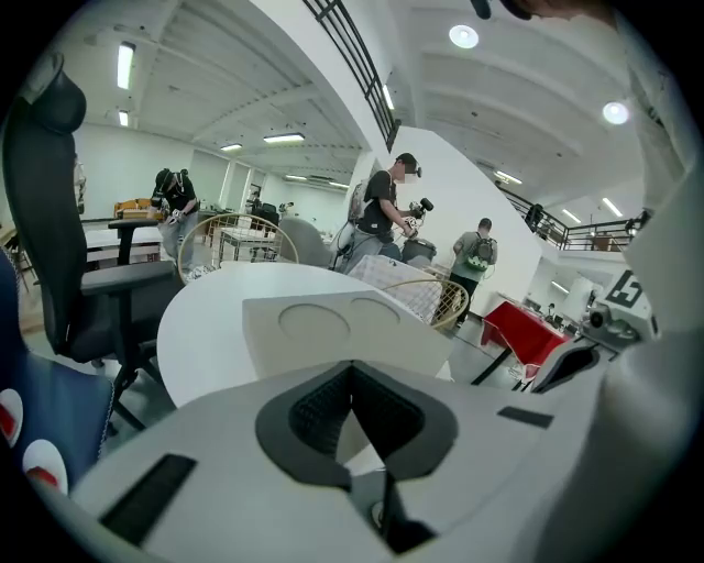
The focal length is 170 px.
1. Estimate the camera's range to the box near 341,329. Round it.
0.2 m.
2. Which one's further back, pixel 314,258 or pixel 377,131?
Pixel 377,131.
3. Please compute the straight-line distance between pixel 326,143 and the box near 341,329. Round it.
4.4 m.
